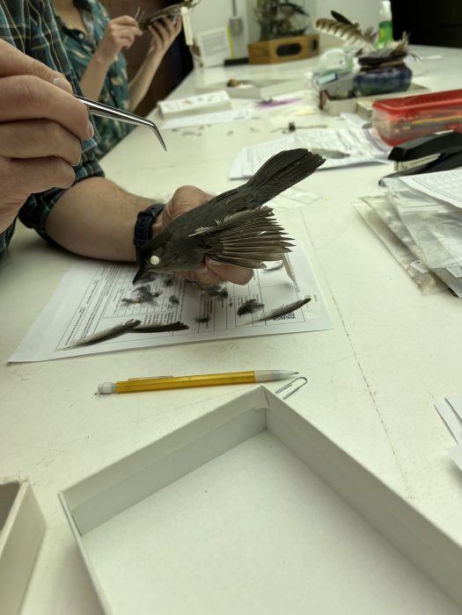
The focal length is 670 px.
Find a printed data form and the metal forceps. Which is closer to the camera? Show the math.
Printed data form: at (167, 305), depth ~ 61.3 cm
Metal forceps: at (121, 116), depth ~ 54.5 cm
Depths: 54.5 < 61.3
Answer: metal forceps
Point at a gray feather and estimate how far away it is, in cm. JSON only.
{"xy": [106, 334], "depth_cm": 57.5}
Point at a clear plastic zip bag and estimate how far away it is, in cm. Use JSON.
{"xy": [403, 245], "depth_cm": 64.8}
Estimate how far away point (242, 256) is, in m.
0.54
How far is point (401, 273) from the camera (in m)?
0.61
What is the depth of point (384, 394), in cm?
47.9
